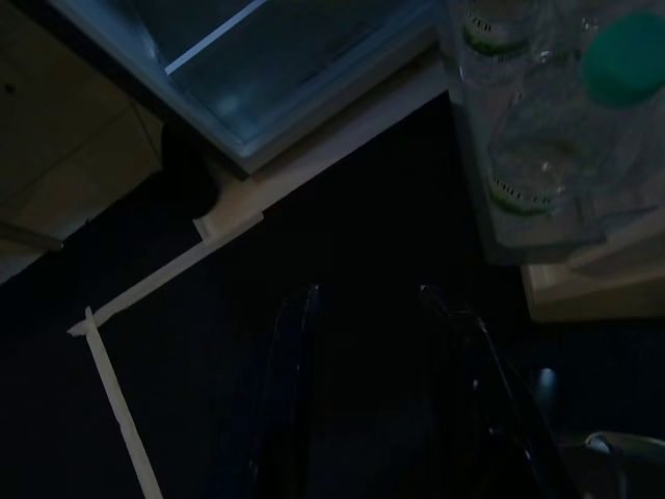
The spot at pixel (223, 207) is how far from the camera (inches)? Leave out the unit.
23.4

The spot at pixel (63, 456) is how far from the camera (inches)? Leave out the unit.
22.8

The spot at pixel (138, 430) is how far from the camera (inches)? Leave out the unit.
22.1

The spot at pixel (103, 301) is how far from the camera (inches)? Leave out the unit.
24.1

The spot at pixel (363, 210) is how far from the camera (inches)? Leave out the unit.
21.7

